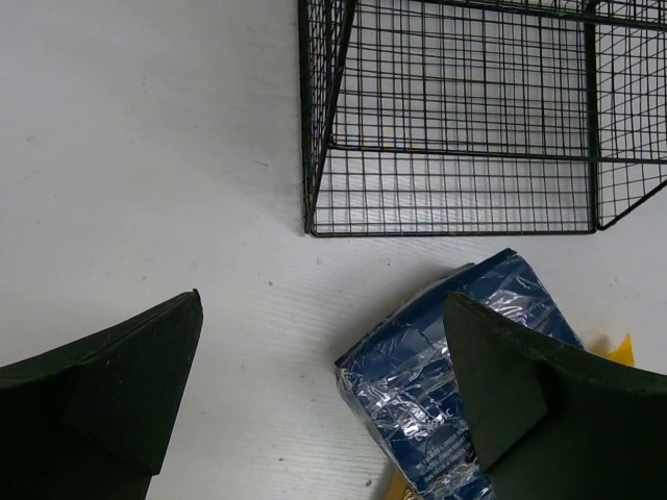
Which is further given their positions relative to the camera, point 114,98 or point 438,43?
point 438,43

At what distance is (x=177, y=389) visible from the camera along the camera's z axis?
129mm

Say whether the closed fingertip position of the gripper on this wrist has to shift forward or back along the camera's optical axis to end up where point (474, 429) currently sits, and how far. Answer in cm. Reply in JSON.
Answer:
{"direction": "back", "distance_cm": 3.0}

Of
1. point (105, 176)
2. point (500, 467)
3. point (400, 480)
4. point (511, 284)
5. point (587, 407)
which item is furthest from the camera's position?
point (400, 480)

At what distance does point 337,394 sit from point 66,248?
0.214 meters

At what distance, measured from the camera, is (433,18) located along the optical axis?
32.5cm

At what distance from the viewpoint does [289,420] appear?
29.8cm

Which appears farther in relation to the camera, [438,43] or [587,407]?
[438,43]

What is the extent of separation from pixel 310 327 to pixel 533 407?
22.8 centimetres

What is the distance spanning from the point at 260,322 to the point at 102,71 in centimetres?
20.5

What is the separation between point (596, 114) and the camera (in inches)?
13.87

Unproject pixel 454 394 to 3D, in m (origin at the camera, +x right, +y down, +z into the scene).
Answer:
(0.070, 0.082, 0.240)

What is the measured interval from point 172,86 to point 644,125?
400 mm

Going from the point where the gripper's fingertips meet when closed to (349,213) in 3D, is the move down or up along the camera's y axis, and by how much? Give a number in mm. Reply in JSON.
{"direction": "up", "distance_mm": 49}

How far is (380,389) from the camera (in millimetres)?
235

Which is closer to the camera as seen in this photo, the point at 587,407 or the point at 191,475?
the point at 587,407

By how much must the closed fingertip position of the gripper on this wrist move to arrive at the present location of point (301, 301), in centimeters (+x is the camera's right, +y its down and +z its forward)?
(-2.0, 1.7, 15.2)

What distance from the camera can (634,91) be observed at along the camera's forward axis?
0.361 meters

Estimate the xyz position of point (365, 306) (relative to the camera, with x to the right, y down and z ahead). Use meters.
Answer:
(0.022, 0.039, 0.310)

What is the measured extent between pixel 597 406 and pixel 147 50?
325mm

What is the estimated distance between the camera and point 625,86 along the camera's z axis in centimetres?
35.9

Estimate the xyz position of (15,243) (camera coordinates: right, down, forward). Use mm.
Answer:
(-211, -8, 265)

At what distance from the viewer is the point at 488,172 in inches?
13.05

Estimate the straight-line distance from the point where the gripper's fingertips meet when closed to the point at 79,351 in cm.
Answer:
7.9

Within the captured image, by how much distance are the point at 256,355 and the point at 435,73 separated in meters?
0.259

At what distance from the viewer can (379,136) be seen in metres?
0.315

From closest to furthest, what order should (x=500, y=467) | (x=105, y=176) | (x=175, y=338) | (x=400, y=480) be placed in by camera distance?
(x=500, y=467) < (x=175, y=338) < (x=105, y=176) < (x=400, y=480)
